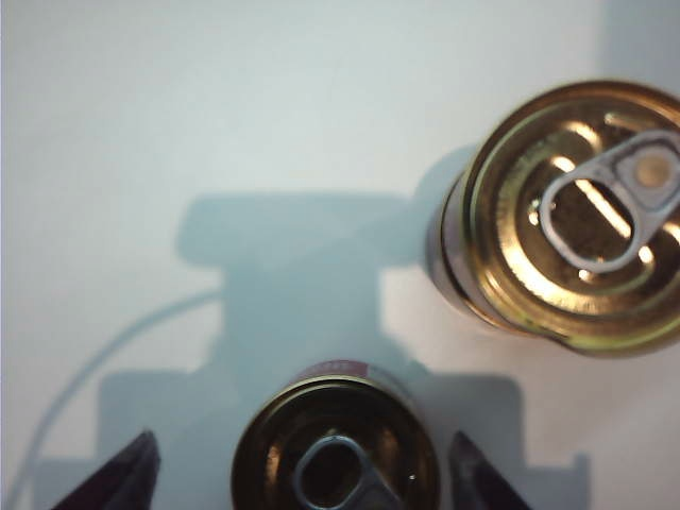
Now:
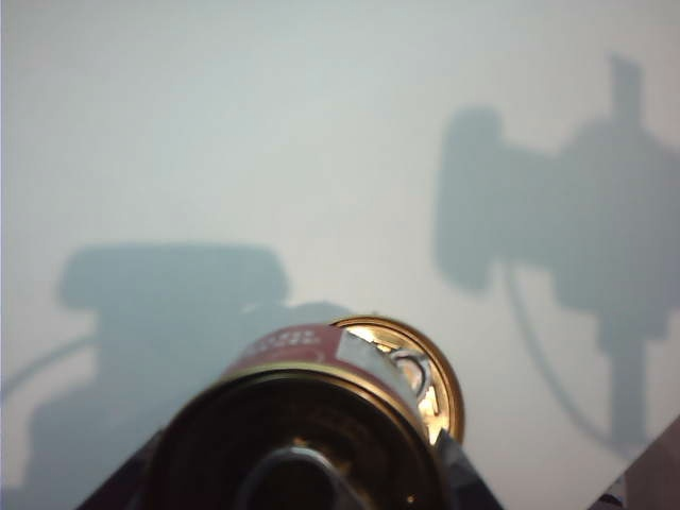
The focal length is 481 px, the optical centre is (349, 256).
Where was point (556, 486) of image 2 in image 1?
out of view
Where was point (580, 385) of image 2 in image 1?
out of view
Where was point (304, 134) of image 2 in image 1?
out of view
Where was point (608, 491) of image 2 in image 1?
out of view
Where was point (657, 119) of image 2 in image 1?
out of view
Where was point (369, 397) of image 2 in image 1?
moved
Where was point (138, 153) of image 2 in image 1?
out of view
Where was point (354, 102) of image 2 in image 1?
out of view
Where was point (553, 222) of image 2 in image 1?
out of view
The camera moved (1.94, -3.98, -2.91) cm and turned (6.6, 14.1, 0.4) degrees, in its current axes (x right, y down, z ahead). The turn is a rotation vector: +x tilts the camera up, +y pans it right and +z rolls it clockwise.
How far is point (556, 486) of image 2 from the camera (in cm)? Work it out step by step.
Same point in image 1: out of view, so can't triangulate
Depth: about 20.8 cm
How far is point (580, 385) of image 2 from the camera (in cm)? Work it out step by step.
Same point in image 1: out of view, so can't triangulate
Depth: about 21.9 cm
